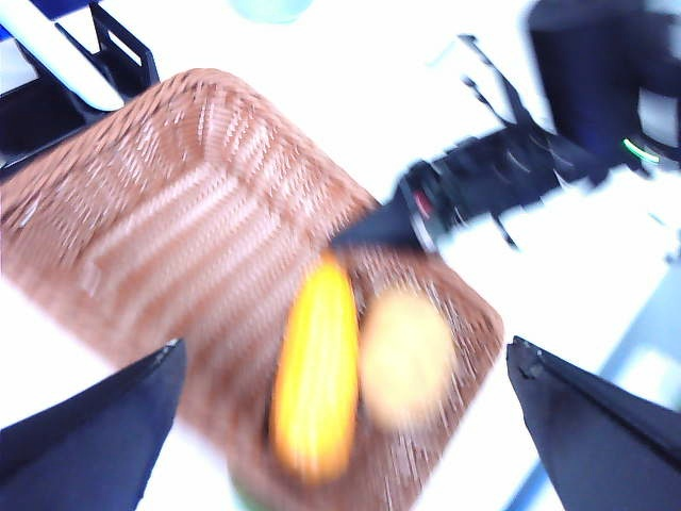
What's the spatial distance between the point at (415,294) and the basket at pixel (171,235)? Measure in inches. 7.6 in.
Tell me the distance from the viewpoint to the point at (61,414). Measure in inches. 3.2 in.
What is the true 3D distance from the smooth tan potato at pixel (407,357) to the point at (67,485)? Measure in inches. 10.7 in.
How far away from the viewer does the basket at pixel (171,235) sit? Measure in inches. 14.8 in.
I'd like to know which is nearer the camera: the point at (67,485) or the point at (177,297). The point at (67,485).
